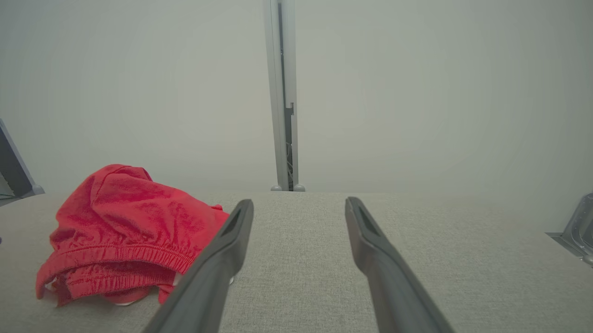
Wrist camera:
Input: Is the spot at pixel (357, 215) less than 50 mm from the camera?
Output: no
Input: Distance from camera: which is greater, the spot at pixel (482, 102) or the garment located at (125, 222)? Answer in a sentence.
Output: Comparing how far the spot at pixel (482, 102) and the garment located at (125, 222) are from the camera, the farther is the spot at pixel (482, 102).
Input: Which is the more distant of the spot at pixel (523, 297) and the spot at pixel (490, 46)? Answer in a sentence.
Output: From the camera's viewpoint, the farther of the spot at pixel (523, 297) and the spot at pixel (490, 46) is the spot at pixel (490, 46).
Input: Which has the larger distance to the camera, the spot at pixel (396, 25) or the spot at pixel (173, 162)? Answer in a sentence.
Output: Of the spot at pixel (396, 25) and the spot at pixel (173, 162), the camera is farther from the spot at pixel (173, 162).
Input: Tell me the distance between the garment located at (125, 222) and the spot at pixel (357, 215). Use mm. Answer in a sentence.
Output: A string stretched from the garment located at (125, 222) to the spot at pixel (357, 215) would measure 215 mm.
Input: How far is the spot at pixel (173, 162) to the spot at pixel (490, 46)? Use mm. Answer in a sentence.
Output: In the real scene, the spot at pixel (173, 162) and the spot at pixel (490, 46) are separated by 948 mm, point to point.
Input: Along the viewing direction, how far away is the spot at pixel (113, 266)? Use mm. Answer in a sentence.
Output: The z-distance from the camera to the spot at pixel (113, 266) is 205 mm.
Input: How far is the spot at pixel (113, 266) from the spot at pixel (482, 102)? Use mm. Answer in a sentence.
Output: The distance from the spot at pixel (113, 266) to the spot at pixel (482, 102) is 828 mm.
